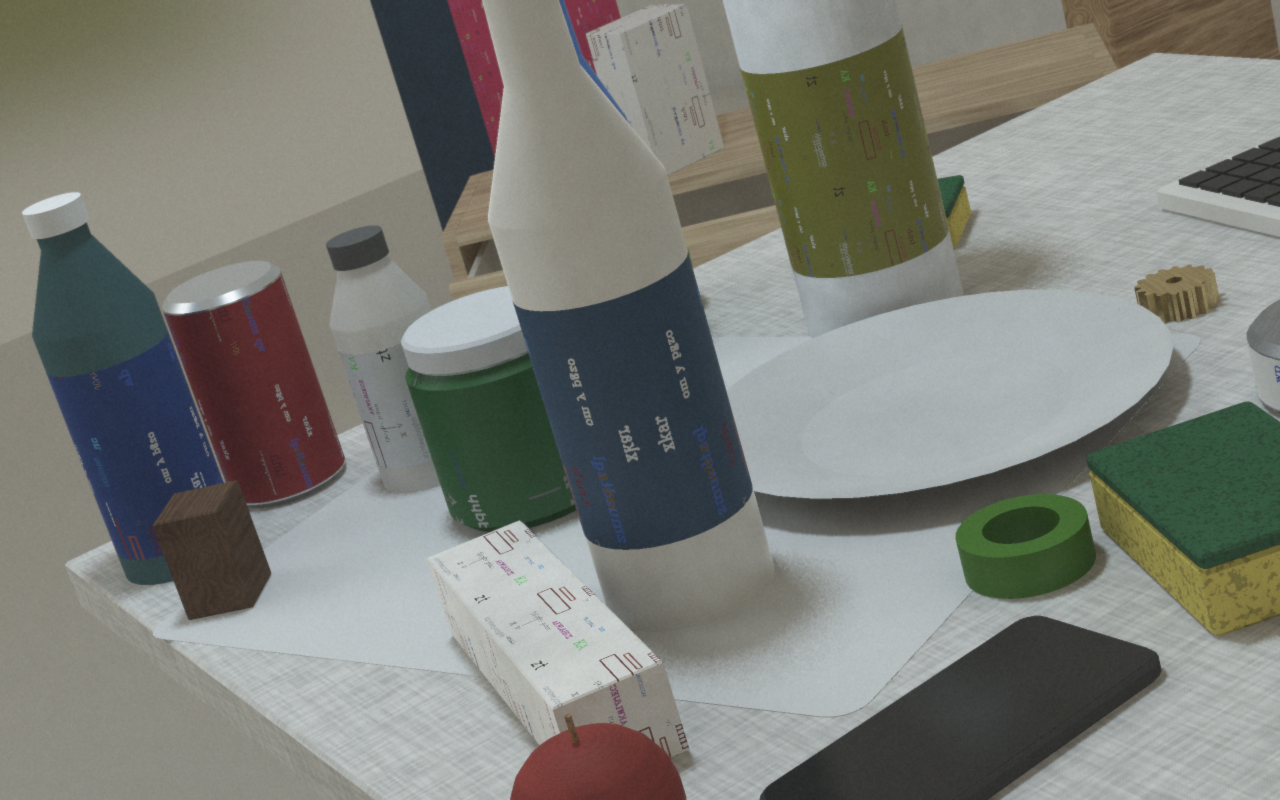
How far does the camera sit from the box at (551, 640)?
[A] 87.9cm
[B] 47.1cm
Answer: [A]
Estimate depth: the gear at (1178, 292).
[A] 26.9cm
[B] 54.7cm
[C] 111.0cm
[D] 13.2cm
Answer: [C]
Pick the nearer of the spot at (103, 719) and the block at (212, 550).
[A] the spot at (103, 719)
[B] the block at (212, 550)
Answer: [B]
